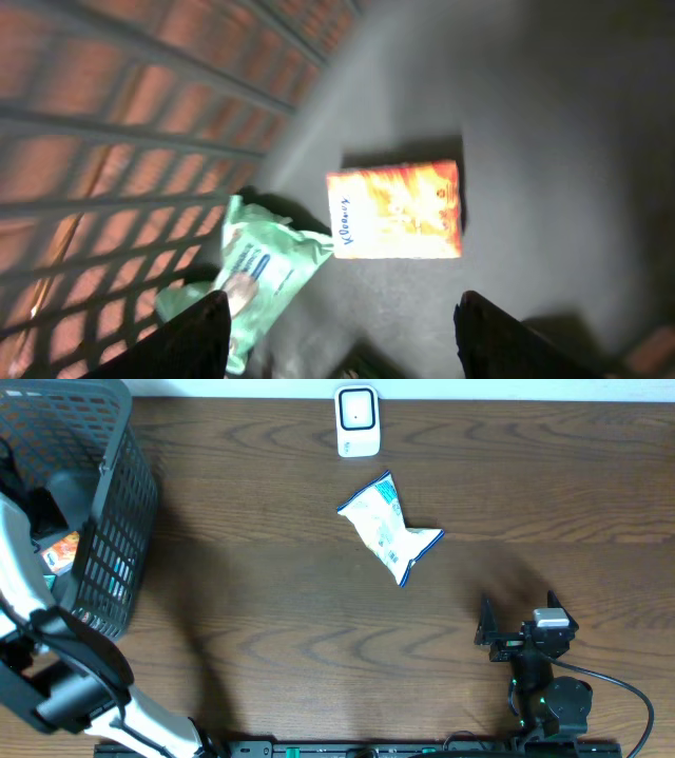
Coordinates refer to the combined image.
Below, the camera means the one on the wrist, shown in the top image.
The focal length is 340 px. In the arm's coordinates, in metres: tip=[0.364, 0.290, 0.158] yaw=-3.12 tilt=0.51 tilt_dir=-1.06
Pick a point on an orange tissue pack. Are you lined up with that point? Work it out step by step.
Orange tissue pack: pixel (395, 208)
Going straight down, the gripper lands at: (383, 247)
Offset right in the picture: about 0.006 m
Offset up in the picture: about 0.023 m
Picture right, in the arm's axes = (cos(yaw), sin(yaw)) = (cos(-3.12), sin(-3.12)) = (-1.000, -0.022)
Picture up, in the arm's axes = (-sin(yaw), cos(yaw)) = (0.022, -1.000)
Move = offset right * picture right + offset up * picture up = 0.006 * (-1.000, -0.022) + 0.023 * (0.022, -1.000) = (-0.005, -0.023) m
New position = tip + move = (0.364, 0.290) + (-0.005, -0.023) = (0.359, 0.267) m
Distance to move = sqrt((-0.005)^2 + (-0.023)^2) = 0.024 m
Lined up (within 0.02 m)? 0.024 >= 0.02, so no
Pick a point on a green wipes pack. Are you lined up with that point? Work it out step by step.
Green wipes pack: pixel (253, 268)
Going straight down, the gripper lands at: (383, 247)
Offset right in the picture: about -0.080 m
Offset up in the picture: about -0.016 m
Picture right, in the arm's axes = (cos(yaw), sin(yaw)) = (cos(-3.12), sin(-3.12)) = (-1.000, -0.022)
Picture up, in the arm's axes = (-sin(yaw), cos(yaw)) = (0.022, -1.000)
Move = offset right * picture right + offset up * picture up = -0.080 * (-1.000, -0.022) + (-0.016) * (0.022, -1.000) = (0.080, 0.018) m
New position = tip + move = (0.364, 0.290) + (0.080, 0.018) = (0.444, 0.308) m
Distance to move = sqrt(0.080^2 + 0.018^2) = 0.082 m
Lined up (within 0.02 m)? 0.082 >= 0.02, so no
